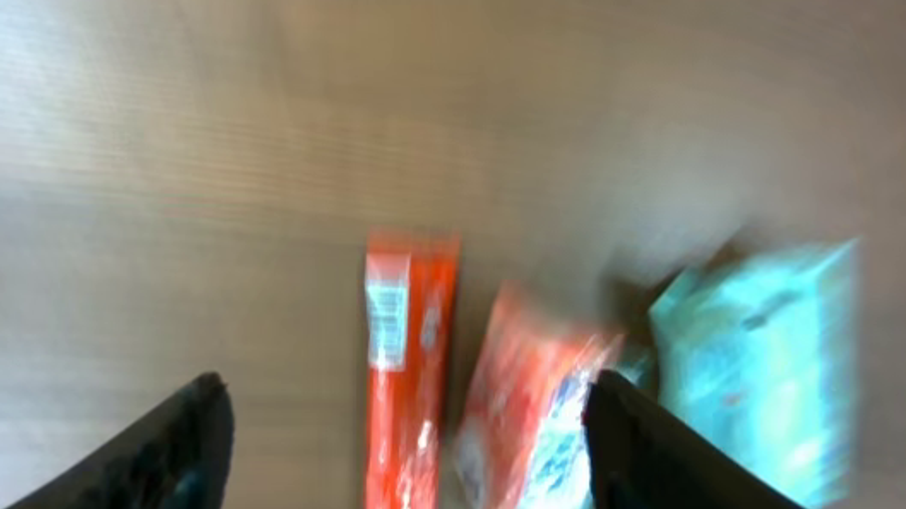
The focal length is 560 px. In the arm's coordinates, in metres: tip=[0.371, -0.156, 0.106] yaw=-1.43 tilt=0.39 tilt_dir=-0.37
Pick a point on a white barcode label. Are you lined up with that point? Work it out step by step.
White barcode label: at (386, 295)
Spot straight below the gripper: (348, 259)
Offset right in the image ≈ 0.013 m
Offset up in the image ≈ -0.013 m
Image right, in the arm's axes = (cos(yaw), sin(yaw)) = (cos(-1.43), sin(-1.43)) = (0.140, -0.990)
Image up, in the arm's axes = (-sin(yaw), cos(yaw)) = (0.990, 0.140)
Move = offset right × image right + offset up × image up = 0.013 × (0.140, -0.990) + (-0.013) × (0.990, 0.140) = (-0.011, -0.015) m
New position = tip + move = (0.371, -0.156) + (-0.011, -0.015) = (0.360, -0.171) m
Length of the move = √((-0.011)² + (-0.015)²) = 0.019 m
Lined up (within 0.02 m)? 0.019 < 0.02, so yes
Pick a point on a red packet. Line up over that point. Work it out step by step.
Red packet: at (408, 263)
Spot straight below the gripper: (348, 259)
Offset right in the image ≈ 0.022 m
Offset up in the image ≈ -0.001 m
Image right, in the arm's axes = (cos(yaw), sin(yaw)) = (cos(-1.43), sin(-1.43)) = (0.140, -0.990)
Image up, in the arm's axes = (-sin(yaw), cos(yaw)) = (0.990, 0.140)
Move = offset right × image right + offset up × image up = 0.022 × (0.140, -0.990) + (-0.001) × (0.990, 0.140) = (0.002, -0.022) m
New position = tip + move = (0.371, -0.156) + (0.002, -0.022) = (0.373, -0.178) m
Length of the move = √(0.002² + (-0.022)²) = 0.022 m
Lined up before the move (within 0.02 m)? 0.022 ≥ 0.02, so no
